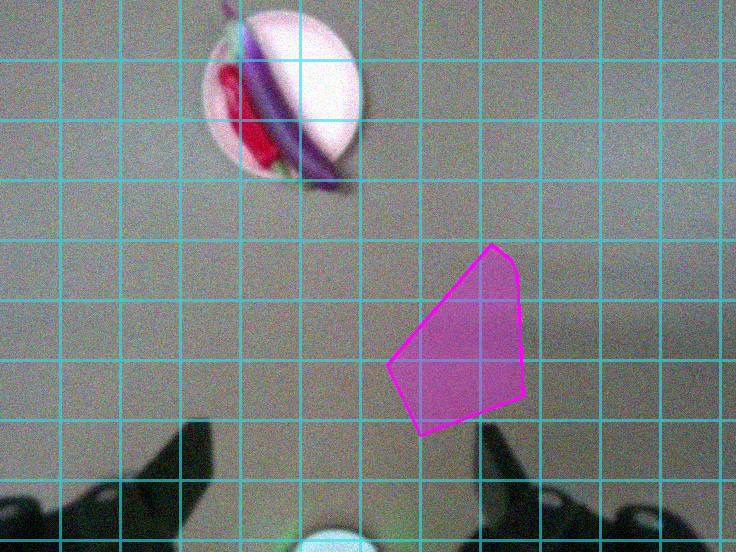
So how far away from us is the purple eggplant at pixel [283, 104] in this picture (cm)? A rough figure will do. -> 52 centimeters.
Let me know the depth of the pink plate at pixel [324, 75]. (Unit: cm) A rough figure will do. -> 56 centimeters.
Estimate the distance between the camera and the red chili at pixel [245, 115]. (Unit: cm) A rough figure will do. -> 54 centimeters.
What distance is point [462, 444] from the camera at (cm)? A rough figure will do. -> 65 centimeters.
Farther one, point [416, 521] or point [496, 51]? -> Point [416, 521].
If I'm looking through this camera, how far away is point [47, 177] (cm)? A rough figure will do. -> 60 centimeters.
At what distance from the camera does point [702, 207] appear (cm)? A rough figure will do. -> 58 centimeters.
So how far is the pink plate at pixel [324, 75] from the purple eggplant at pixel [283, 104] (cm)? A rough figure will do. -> 8 centimeters.
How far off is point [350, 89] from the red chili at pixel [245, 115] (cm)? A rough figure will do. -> 13 centimeters.
